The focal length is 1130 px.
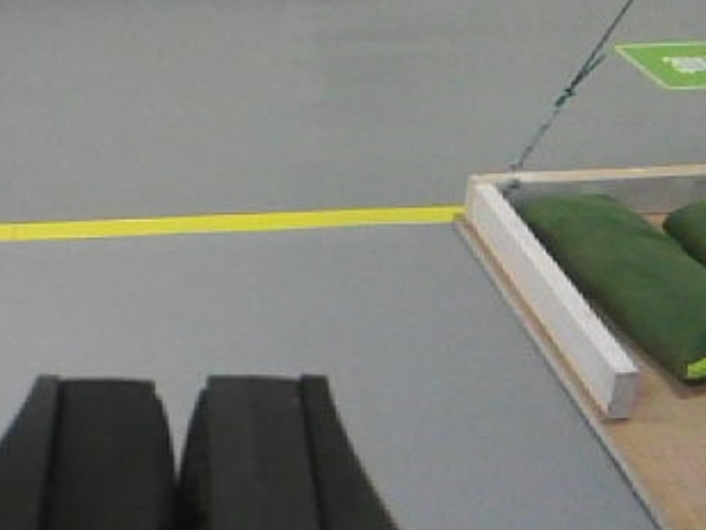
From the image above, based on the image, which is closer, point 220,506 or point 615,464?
point 220,506

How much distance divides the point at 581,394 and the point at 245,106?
0.985 metres

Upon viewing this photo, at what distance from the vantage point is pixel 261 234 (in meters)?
1.854

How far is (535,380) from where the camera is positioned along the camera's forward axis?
1.603 meters

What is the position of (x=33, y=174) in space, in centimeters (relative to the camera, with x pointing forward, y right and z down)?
(195.1, -56.5, -15.7)

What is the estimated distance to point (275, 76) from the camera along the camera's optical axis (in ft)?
7.912

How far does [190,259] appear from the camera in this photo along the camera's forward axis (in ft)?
5.789

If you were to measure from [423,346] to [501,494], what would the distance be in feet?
0.951

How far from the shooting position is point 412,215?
1954mm

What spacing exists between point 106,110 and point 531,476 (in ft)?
3.846

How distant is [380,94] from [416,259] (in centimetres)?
64.3

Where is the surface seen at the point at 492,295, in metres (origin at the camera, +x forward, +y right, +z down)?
(1.768, 0.206, 0.045)

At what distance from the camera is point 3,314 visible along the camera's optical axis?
1.595 m

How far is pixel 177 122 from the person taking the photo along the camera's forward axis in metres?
2.173

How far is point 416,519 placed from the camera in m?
1.349

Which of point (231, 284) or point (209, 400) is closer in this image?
point (209, 400)

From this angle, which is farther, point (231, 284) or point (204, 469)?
point (231, 284)

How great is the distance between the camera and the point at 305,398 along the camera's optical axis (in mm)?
137

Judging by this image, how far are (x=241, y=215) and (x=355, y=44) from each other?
840mm

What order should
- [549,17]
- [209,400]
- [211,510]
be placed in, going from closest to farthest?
1. [211,510]
2. [209,400]
3. [549,17]

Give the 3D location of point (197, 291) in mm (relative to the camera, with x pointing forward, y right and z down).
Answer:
(1691, -232, 41)

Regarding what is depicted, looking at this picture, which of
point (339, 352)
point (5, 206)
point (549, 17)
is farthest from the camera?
point (549, 17)

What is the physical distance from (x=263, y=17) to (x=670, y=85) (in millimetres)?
927
